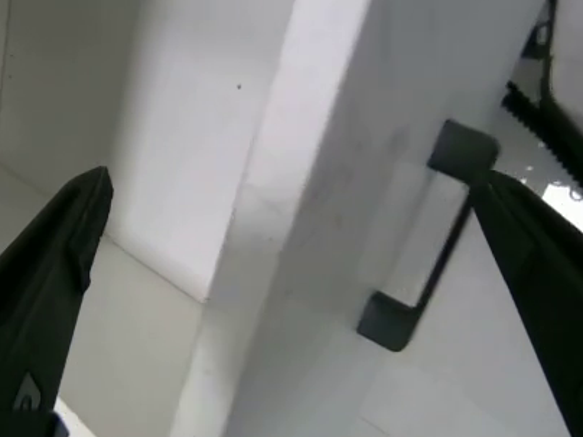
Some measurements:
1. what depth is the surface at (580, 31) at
34.2 centimetres
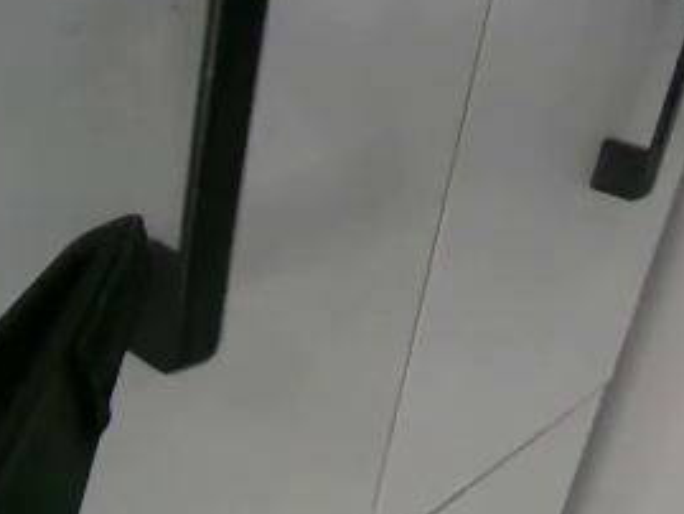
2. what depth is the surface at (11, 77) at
13.9 centimetres
